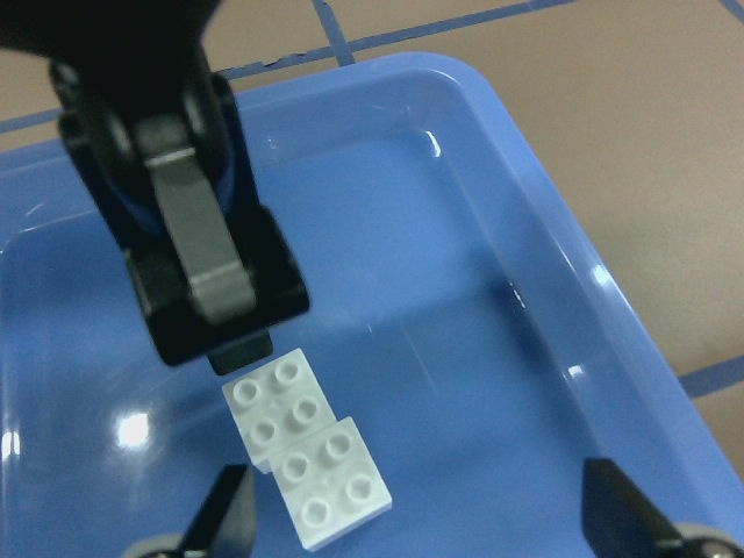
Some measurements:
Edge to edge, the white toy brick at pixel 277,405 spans 3 centimetres.
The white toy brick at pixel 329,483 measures 3 centimetres across.
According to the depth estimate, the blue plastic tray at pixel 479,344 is 23 centimetres from the camera.
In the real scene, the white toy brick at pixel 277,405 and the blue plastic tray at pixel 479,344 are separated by 9 centimetres, point to point.
